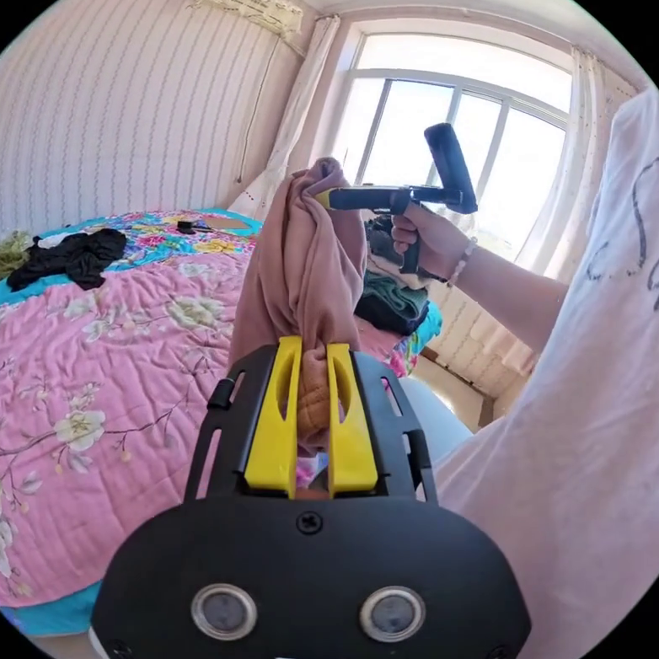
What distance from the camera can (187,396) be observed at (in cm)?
35.2

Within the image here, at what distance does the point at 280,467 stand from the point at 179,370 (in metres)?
0.438

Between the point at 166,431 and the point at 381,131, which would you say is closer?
the point at 166,431

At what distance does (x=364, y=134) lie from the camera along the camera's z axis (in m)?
1.631

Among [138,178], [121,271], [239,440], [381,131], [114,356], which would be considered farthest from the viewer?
[381,131]

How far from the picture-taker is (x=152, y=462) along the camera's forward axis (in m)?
0.227

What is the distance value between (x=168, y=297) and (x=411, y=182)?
181.9 cm

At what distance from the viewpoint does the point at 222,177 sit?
5.517ft

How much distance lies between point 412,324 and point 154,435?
0.716 meters

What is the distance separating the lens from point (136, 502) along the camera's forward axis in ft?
0.587

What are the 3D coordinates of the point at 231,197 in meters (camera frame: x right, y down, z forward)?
(-0.880, -1.209, 1.862)

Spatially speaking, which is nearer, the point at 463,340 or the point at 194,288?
the point at 194,288

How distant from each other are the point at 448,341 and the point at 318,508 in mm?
1810

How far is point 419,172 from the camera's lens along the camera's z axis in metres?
1.521

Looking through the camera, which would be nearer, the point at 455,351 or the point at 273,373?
the point at 273,373

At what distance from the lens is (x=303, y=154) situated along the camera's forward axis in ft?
5.873

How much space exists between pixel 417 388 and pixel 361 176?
1922mm

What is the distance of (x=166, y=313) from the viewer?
527 millimetres

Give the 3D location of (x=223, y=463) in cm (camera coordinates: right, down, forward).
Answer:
(-3.1, 4.0, 6.0)

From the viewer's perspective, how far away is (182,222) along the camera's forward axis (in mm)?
1108

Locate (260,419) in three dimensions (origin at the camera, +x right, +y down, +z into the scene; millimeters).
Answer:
(-23, 31, 76)

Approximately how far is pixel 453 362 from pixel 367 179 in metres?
1.638

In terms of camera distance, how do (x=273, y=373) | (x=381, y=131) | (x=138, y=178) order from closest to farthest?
(x=273, y=373), (x=138, y=178), (x=381, y=131)
